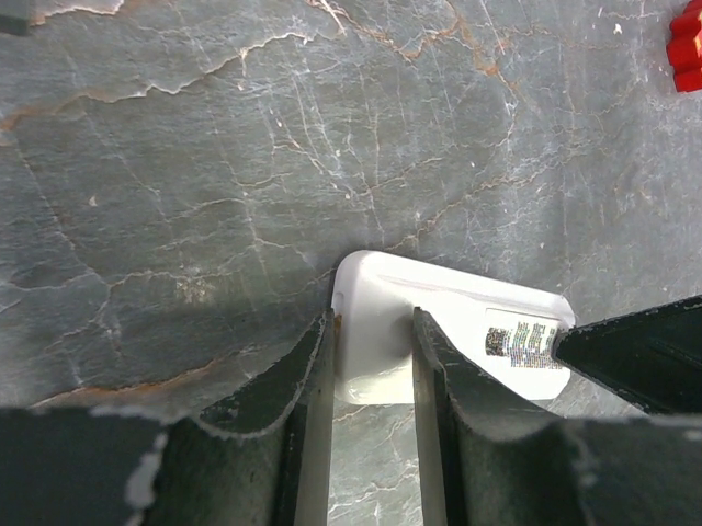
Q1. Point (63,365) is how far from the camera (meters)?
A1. 0.115 m

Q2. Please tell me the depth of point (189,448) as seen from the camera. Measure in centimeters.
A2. 3.9 cm

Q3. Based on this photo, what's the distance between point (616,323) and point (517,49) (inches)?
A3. 5.2 in

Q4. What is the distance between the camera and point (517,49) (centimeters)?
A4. 21.5 cm

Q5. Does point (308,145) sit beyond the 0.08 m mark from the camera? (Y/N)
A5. Y

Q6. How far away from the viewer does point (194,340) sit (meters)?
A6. 0.133 m

